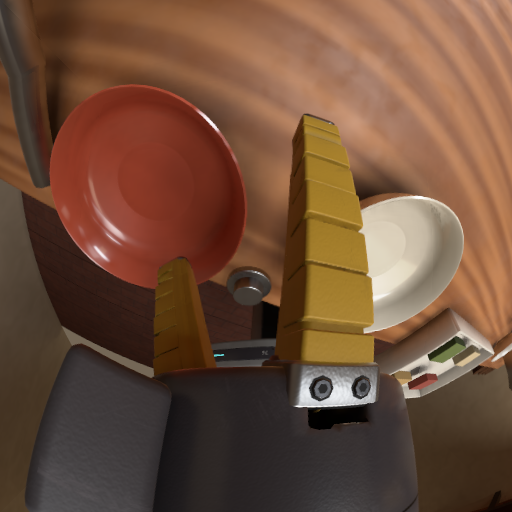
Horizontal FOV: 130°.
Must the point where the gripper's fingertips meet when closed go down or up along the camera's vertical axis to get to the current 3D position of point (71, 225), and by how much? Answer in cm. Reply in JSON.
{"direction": "up", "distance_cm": 2.3}

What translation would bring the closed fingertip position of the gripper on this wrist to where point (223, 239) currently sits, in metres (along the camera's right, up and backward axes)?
(-0.040, 0.006, -0.058)

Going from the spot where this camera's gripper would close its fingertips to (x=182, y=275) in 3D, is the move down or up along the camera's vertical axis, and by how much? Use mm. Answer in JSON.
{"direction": "down", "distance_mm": 20}

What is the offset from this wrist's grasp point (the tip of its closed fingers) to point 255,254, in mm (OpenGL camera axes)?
(-11, -7, -113)

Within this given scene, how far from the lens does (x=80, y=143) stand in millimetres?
141

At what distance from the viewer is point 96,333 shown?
264.2 cm

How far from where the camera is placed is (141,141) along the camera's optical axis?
165 millimetres

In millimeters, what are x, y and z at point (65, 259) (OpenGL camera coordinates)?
(-1873, -34, -1661)

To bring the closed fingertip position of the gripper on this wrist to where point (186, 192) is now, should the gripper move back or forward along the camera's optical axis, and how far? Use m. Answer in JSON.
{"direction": "forward", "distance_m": 0.059}

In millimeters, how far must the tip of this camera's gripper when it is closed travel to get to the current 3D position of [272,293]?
165

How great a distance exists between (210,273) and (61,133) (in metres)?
0.18

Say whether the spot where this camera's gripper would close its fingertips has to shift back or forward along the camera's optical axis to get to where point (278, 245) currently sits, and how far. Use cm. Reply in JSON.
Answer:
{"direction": "forward", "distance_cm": 10.3}

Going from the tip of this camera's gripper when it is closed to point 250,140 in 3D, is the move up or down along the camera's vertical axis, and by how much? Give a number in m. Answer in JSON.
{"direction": "up", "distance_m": 0.089}

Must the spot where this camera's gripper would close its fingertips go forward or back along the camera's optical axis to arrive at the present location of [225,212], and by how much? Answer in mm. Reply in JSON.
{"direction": "forward", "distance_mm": 55}

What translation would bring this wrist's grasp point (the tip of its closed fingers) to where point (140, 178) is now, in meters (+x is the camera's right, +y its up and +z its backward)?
(-0.122, 0.067, -0.049)

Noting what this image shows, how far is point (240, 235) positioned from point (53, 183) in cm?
18.4

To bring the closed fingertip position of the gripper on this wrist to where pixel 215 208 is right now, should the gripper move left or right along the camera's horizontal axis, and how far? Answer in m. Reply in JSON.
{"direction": "left", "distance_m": 0.047}

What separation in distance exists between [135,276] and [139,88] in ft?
0.60

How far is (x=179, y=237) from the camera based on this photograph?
0.739ft

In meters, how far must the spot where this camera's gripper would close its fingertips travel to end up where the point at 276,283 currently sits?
0.15
